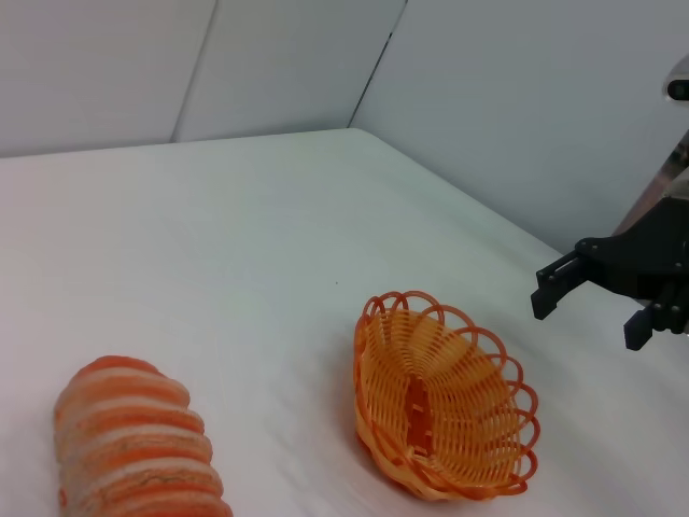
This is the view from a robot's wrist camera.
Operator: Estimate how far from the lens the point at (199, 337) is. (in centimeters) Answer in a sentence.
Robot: The camera is 40 cm from the point at (199, 337).
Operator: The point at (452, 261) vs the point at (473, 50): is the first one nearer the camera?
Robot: yes
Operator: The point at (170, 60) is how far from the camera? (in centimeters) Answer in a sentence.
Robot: It's about 55 cm away.
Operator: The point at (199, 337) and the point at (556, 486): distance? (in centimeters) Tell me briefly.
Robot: About 25 cm apart.
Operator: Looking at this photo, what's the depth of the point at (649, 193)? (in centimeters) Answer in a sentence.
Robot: The point at (649, 193) sits about 80 cm away.
